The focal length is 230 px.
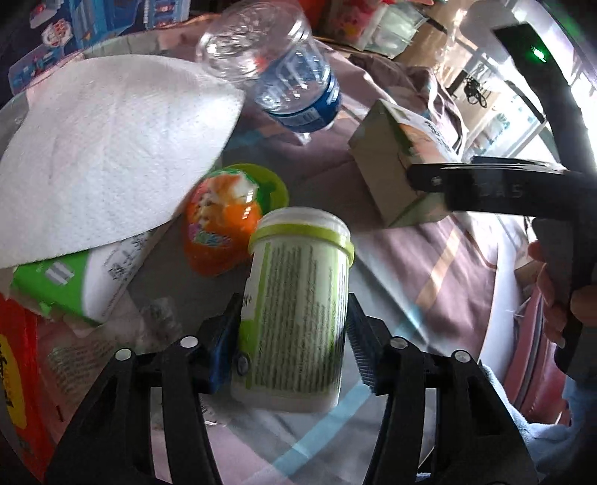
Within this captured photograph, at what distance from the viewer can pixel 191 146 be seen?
0.329 ft

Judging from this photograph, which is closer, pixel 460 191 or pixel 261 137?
pixel 460 191

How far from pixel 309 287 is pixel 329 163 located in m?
0.15

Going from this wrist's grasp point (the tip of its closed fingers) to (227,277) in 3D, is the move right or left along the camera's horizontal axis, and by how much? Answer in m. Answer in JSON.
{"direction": "left", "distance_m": 0.038}

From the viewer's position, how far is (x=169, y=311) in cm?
11.2

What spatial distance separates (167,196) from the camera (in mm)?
100

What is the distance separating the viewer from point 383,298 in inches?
6.11

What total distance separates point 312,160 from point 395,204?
84 mm

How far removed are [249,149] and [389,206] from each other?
0.414 feet

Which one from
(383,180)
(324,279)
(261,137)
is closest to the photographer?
(324,279)

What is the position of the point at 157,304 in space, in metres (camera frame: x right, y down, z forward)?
(-0.077, 0.035, 0.112)

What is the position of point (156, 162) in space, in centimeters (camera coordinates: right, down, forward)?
(-6.0, -3.6, 8.5)

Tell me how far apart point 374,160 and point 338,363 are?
0.15 meters

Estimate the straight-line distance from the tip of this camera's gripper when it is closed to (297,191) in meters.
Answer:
0.09

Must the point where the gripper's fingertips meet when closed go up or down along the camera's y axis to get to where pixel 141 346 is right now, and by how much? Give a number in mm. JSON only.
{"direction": "down", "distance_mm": 23}

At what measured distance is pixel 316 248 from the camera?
94mm

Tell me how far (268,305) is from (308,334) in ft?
0.06

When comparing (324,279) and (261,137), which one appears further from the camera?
(261,137)

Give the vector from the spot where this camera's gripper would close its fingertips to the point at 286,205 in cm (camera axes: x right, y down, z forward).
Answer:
(-0.3, -5.9, 2.2)

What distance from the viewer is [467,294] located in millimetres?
176

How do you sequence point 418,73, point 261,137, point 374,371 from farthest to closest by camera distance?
point 418,73 → point 261,137 → point 374,371

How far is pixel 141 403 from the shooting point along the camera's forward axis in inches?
1.91

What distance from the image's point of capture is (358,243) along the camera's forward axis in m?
0.17

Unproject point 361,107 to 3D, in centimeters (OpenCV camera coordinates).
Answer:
(10.1, -19.5, 28.1)

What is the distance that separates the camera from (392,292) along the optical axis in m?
0.16

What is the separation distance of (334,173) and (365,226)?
56 mm

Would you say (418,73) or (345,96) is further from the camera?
(418,73)
